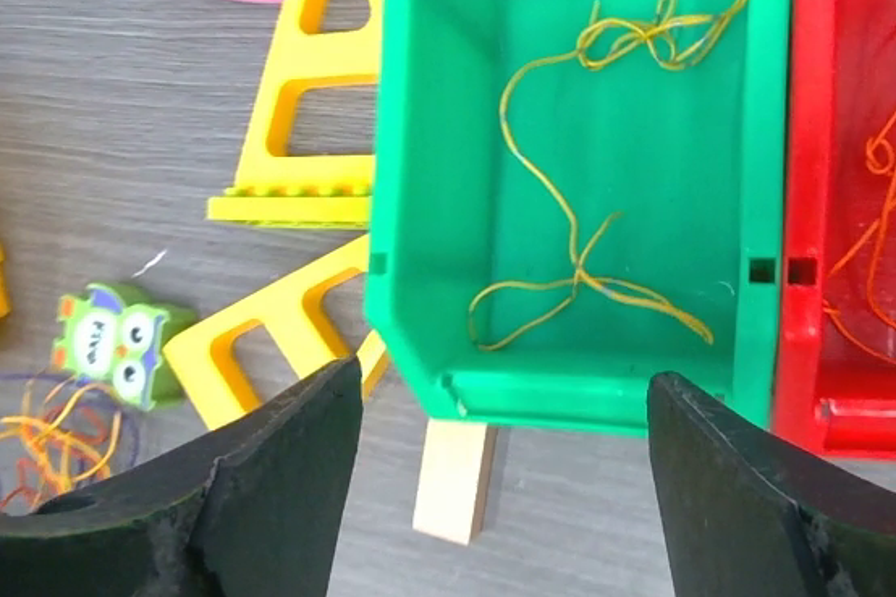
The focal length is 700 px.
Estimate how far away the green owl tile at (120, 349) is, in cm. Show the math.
Physical size ~ 4.5 cm
Edges: (107, 381), (144, 294)
Size in the image = sqrt((144 - 107)**2 + (381 - 294)**2) = 95 px
Distance from the camera = focal length * physical size / size in the image = 700 * 4.5 / 95 = 33.2 cm
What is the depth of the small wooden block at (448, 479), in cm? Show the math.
Physical size ~ 2.9 cm
Edges: (419, 475), (487, 486)
Size in the image = sqrt((487 - 419)**2 + (486 - 475)**2) = 69 px
Distance from the camera = focal length * physical size / size in the image = 700 * 2.9 / 69 = 29.4 cm
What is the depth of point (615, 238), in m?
0.269
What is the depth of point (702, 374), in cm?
22.4
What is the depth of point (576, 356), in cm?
26.0
